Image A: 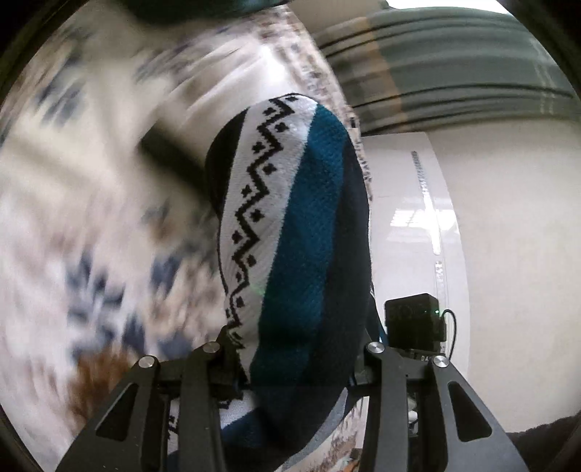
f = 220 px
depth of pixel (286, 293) About 0.06 meters from the camera.
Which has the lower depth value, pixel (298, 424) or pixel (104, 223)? Pixel (298, 424) is closer to the camera.
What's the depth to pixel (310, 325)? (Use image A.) About 0.07 meters from the camera.
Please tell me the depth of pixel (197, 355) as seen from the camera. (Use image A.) Depth: 0.08 meters.
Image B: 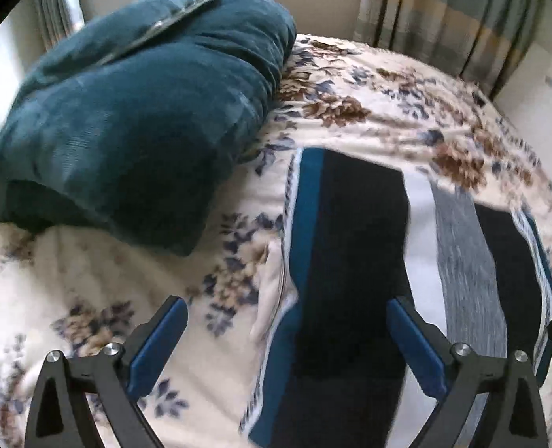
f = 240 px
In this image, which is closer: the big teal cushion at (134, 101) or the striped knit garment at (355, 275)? The striped knit garment sits closer.
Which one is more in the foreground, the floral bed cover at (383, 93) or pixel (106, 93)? That's pixel (106, 93).
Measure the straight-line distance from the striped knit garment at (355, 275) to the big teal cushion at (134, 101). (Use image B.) That's roughly 0.24 meters.
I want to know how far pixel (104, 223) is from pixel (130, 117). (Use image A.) 0.12 meters
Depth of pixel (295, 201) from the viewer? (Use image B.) Approximately 0.16 meters.
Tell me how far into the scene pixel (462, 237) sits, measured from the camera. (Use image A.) 0.85 meters from the camera.
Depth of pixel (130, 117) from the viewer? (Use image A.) Maybe 0.16 meters.
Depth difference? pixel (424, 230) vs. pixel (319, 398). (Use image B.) It's 0.04 meters deeper.
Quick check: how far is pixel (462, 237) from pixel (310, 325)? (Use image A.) approx 1.13 meters
